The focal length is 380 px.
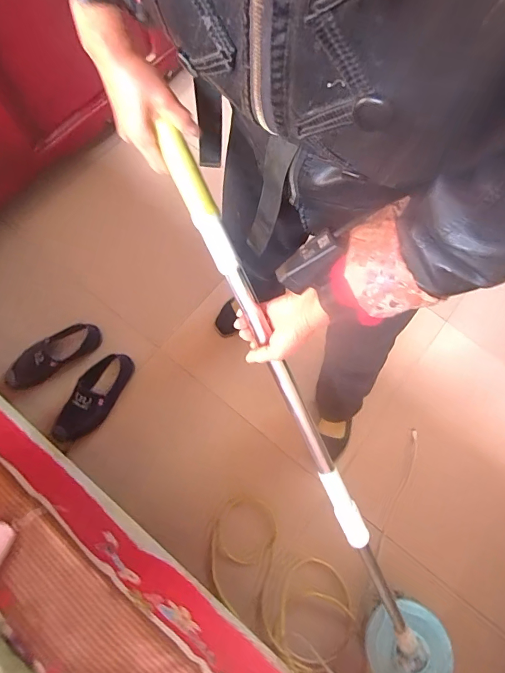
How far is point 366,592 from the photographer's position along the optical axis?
87.4 cm

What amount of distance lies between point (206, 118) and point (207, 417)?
2.329 ft

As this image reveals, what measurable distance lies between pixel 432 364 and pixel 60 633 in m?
1.220

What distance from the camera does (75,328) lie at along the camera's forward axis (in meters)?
0.990

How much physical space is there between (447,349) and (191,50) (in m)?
1.278

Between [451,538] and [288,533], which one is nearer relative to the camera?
[288,533]

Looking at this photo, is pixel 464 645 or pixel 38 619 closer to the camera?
pixel 38 619

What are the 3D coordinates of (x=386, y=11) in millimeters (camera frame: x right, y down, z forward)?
(49, -118, 140)

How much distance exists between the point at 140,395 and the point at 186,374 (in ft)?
0.417

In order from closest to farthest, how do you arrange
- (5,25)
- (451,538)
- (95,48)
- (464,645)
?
(95,48) → (5,25) → (464,645) → (451,538)

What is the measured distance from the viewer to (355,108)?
17.7 cm

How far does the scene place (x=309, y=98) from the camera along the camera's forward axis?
0.194 metres

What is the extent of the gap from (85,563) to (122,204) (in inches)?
34.64

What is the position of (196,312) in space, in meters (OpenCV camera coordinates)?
(-0.153, -0.064, 1.053)

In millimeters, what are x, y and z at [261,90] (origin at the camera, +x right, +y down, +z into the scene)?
(5, -134, 211)

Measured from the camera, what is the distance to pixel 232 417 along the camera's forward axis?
1.007 m

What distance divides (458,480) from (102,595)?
1064mm

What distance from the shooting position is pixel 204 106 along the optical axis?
461 millimetres

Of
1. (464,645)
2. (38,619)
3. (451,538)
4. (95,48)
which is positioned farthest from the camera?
(451,538)

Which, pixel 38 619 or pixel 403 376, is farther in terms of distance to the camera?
pixel 403 376

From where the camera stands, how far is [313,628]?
83.6 centimetres

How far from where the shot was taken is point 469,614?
959 mm

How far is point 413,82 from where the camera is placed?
0.519ft
